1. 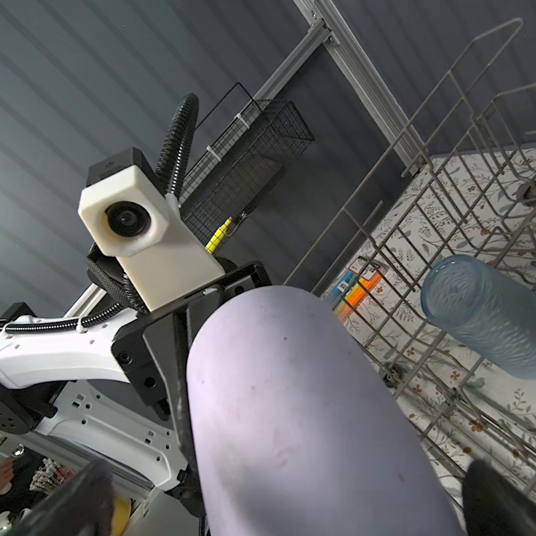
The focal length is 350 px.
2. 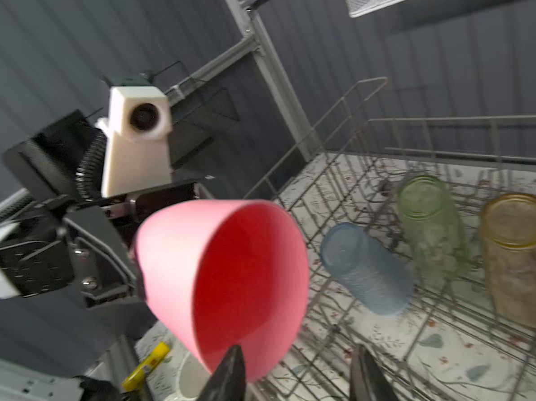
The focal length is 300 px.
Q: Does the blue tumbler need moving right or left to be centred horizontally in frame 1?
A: Left
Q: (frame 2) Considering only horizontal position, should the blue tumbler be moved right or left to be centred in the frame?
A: Left
